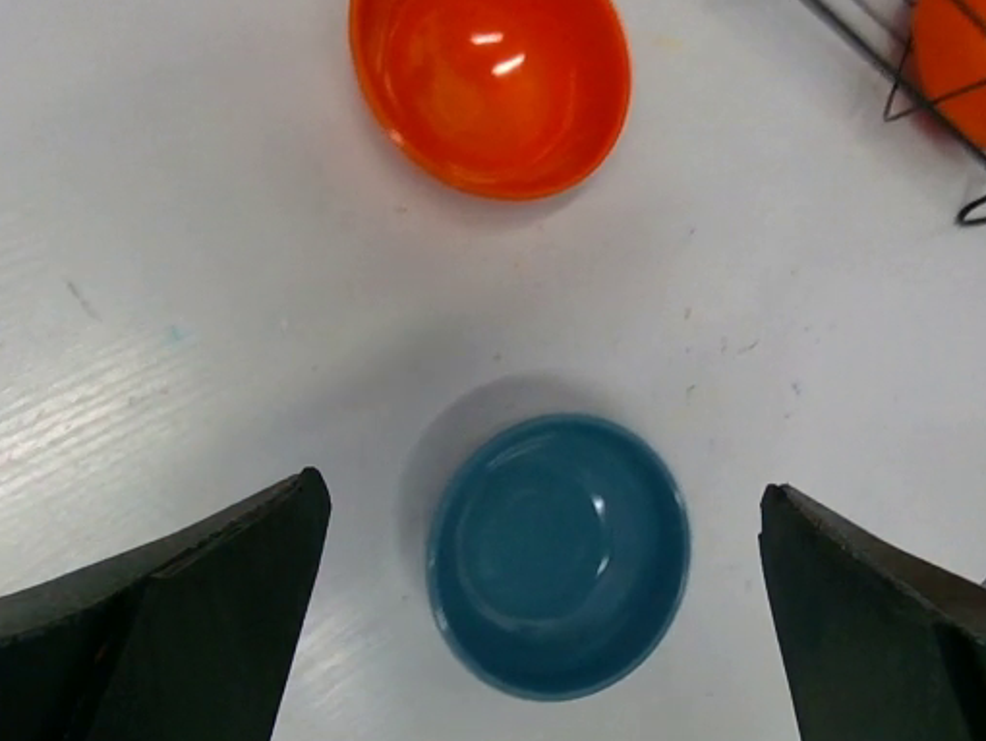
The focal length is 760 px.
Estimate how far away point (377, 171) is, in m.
0.320
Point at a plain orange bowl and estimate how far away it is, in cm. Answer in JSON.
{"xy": [490, 55], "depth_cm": 31.3}
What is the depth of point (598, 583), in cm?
35.1
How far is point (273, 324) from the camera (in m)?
0.302
